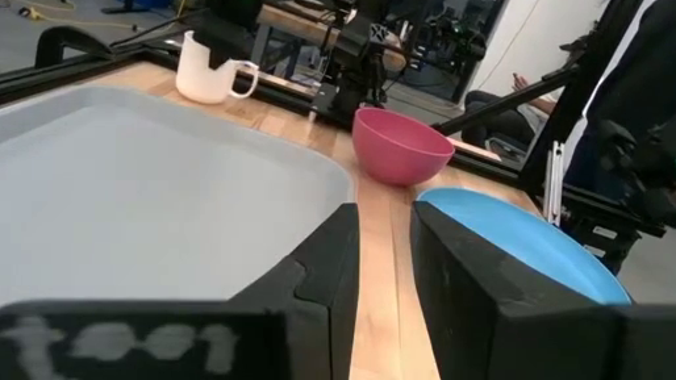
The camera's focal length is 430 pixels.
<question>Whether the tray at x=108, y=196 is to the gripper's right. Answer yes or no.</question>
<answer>No.</answer>
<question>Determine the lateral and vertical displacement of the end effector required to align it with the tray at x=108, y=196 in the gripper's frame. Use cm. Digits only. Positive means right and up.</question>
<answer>[-24.1, -12.6]</answer>
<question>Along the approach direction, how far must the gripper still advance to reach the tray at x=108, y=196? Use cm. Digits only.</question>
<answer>26.4</answer>
